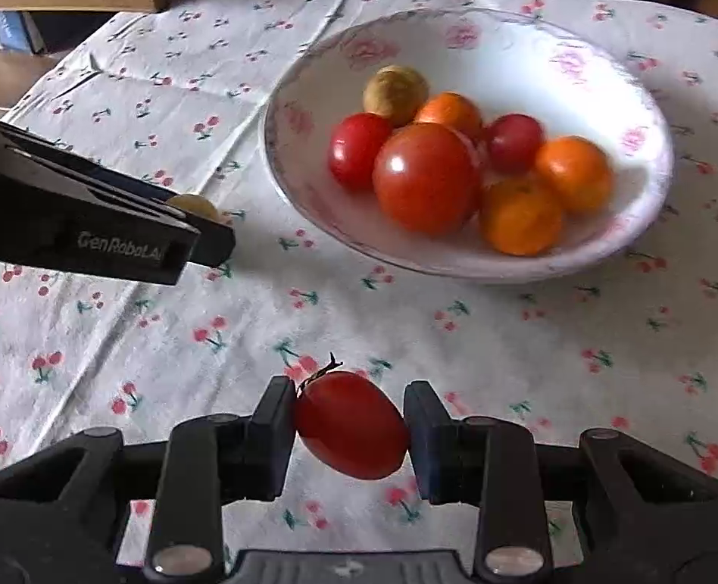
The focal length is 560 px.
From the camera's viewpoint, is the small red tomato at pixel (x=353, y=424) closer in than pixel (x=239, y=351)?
Yes.
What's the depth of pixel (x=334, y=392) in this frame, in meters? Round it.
0.13 m.
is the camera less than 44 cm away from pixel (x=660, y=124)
Yes.
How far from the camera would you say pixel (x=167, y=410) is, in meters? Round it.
0.20 m.
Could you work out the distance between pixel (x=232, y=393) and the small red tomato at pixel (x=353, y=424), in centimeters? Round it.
9 cm.
